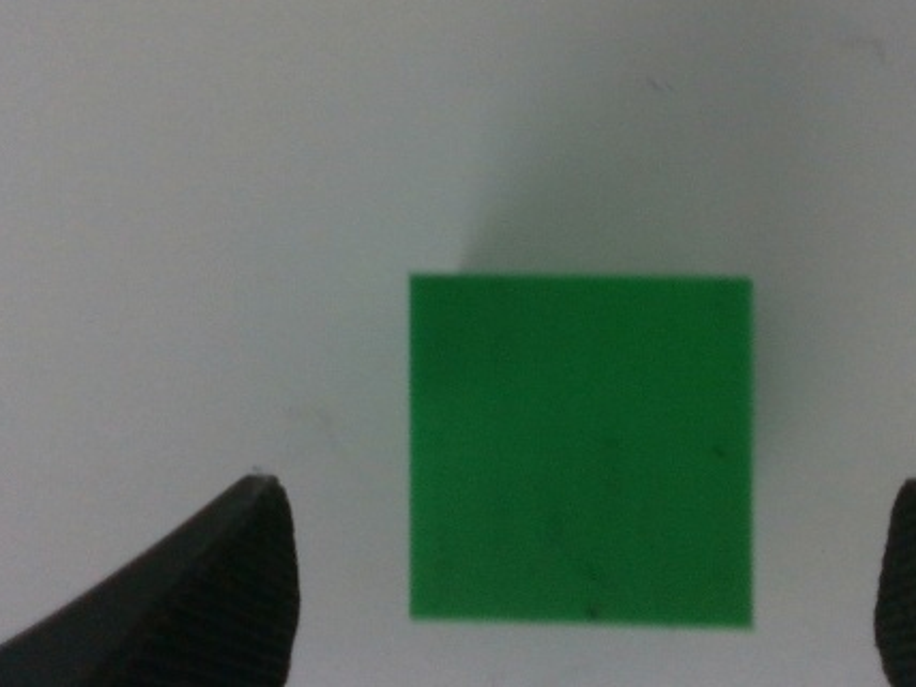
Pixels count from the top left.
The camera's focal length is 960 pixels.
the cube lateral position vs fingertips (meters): 0.001 to the right
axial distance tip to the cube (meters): 0.018
